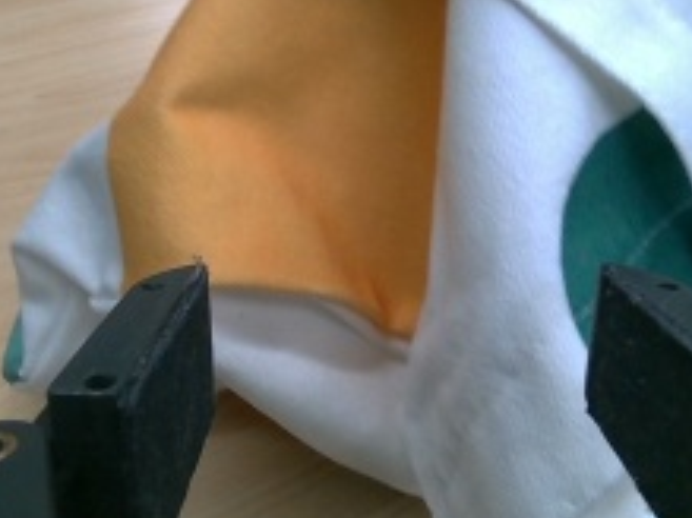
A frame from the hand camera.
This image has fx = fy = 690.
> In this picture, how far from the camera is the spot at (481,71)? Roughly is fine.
138 mm
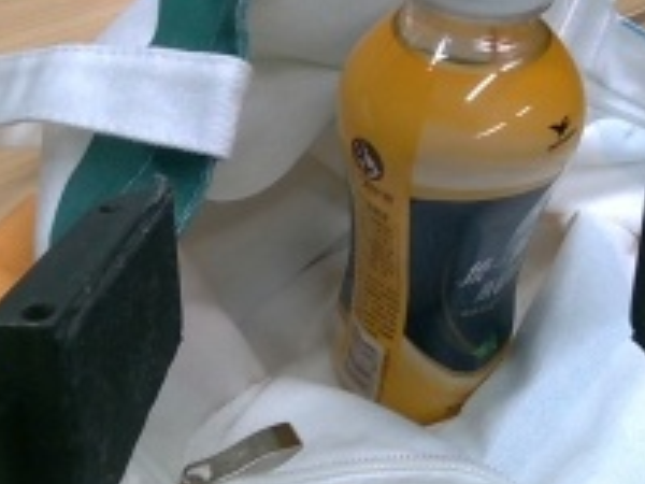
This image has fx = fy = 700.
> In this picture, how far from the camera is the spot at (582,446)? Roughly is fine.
201 mm
